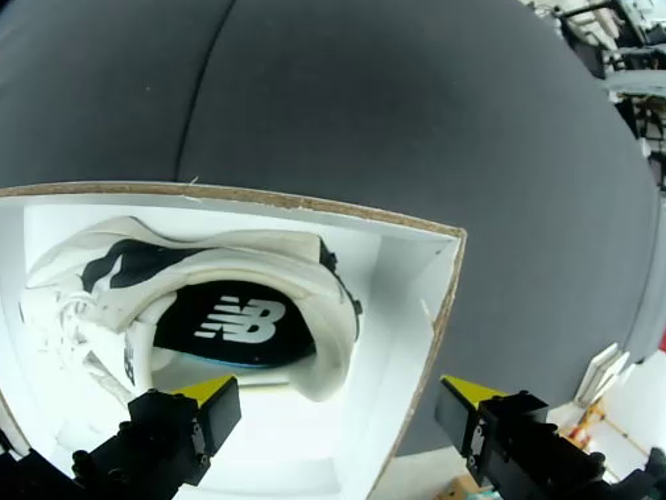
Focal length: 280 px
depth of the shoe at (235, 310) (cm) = 17
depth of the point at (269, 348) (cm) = 16
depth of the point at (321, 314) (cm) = 13
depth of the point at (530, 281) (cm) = 29
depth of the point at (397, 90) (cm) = 21
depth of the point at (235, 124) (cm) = 19
